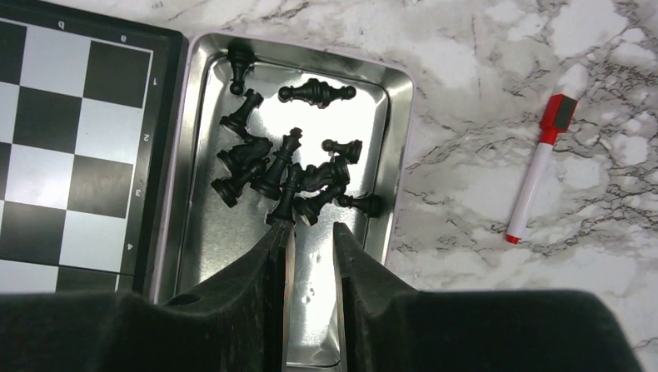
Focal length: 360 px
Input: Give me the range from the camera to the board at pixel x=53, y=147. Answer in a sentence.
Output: The camera is 19.5 centimetres from the board at pixel x=53, y=147.
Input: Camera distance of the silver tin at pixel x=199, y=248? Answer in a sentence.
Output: Its depth is about 22.3 centimetres.
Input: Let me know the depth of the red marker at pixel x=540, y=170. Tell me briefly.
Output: 24.5 centimetres or so.
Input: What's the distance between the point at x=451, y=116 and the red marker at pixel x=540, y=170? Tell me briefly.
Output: Roughly 7.1 centimetres in a straight line.
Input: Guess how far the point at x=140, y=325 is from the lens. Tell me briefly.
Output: Somewhere near 3.6 centimetres.
